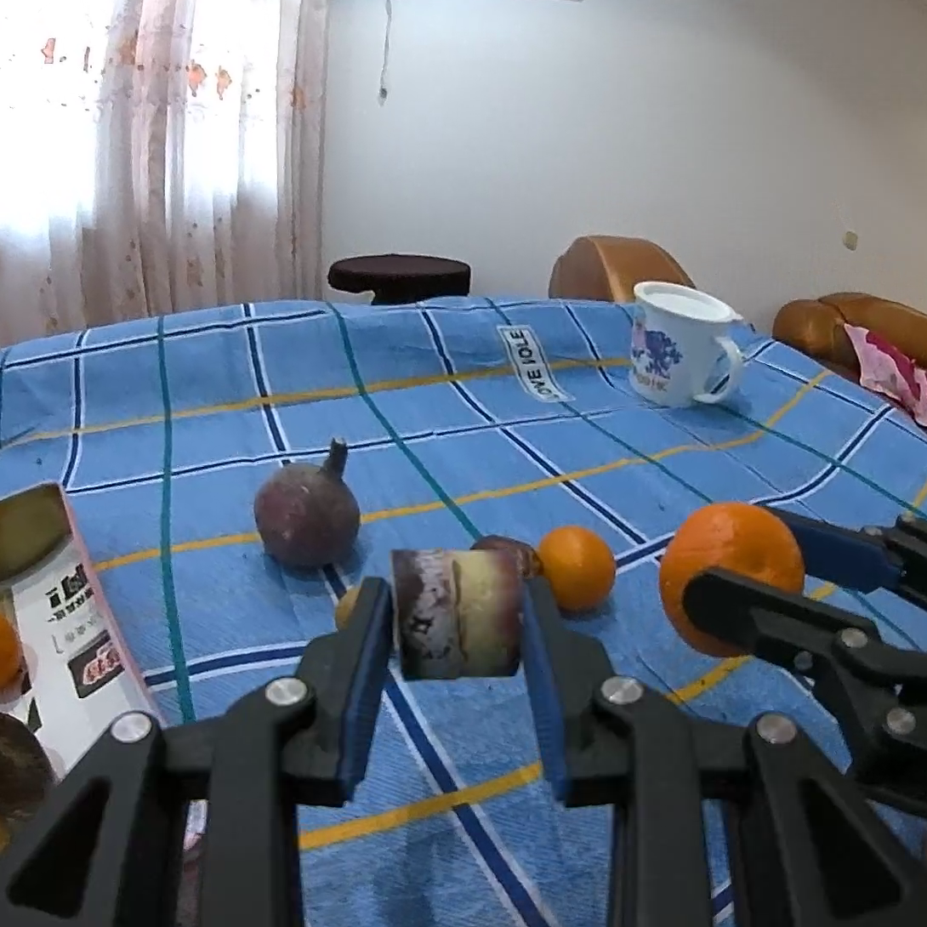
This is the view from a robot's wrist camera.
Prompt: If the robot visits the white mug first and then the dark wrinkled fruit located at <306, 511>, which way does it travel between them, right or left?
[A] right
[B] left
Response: [B] left

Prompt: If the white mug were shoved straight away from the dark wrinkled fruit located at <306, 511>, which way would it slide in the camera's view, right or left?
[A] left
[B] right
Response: [B] right

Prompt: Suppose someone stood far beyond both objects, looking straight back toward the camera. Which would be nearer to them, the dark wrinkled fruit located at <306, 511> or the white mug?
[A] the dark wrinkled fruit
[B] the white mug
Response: [B] the white mug

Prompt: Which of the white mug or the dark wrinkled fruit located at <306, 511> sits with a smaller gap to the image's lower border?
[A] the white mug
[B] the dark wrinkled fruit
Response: [B] the dark wrinkled fruit

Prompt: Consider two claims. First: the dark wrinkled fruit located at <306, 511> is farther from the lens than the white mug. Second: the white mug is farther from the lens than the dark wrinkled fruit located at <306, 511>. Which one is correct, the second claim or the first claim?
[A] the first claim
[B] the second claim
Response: [B] the second claim

